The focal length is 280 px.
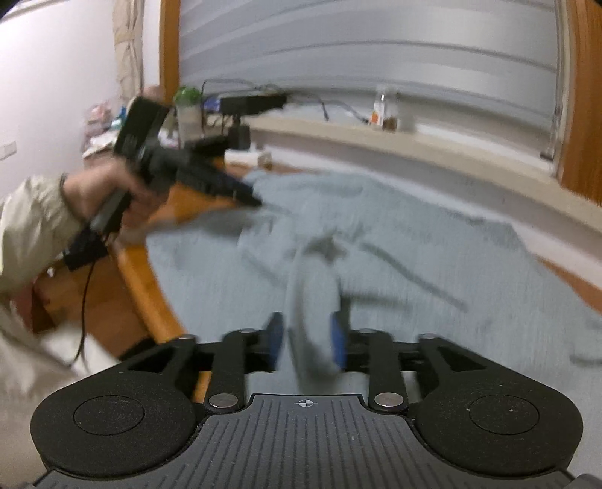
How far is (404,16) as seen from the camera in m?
0.369

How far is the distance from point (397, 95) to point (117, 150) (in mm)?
464

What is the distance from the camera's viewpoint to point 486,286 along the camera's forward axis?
9.90 inches

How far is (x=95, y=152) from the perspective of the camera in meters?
0.969

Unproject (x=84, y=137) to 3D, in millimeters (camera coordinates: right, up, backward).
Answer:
(-1394, 691, -1231)

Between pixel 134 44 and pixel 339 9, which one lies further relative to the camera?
pixel 134 44

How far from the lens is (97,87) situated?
1149 millimetres

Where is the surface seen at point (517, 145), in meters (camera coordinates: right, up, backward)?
(0.359, 0.178, -0.363)

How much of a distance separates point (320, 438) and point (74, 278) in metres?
2.145

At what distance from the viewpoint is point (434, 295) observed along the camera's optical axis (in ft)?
0.808

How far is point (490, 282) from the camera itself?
25.6 cm

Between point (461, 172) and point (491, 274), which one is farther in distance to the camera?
point (461, 172)

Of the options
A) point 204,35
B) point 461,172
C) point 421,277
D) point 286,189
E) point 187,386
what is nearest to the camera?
point 187,386

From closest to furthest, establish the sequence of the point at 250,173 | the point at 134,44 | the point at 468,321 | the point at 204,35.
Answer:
the point at 468,321
the point at 250,173
the point at 204,35
the point at 134,44

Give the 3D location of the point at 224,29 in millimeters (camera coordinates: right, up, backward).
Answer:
(-284, 737, -701)

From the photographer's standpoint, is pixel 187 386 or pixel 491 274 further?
pixel 491 274

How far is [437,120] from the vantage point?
1.485 feet

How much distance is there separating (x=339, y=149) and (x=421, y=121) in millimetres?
177

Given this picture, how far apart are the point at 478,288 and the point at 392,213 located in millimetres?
171

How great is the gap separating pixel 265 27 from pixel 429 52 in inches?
18.74

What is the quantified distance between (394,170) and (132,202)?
1.368ft

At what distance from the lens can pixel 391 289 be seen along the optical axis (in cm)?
25.0

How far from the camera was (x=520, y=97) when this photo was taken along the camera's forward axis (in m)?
0.304
